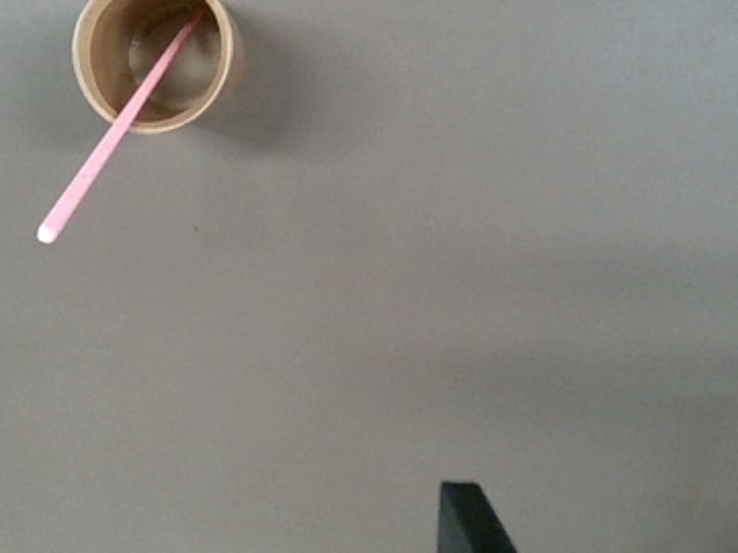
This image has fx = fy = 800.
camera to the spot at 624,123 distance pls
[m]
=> 0.541 metres
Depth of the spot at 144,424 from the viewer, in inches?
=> 22.2 inches
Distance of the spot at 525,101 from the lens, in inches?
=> 20.9 inches
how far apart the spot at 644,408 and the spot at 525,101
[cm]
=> 23.6 centimetres
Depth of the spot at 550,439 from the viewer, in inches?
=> 23.5 inches
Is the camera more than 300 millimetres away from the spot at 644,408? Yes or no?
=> yes
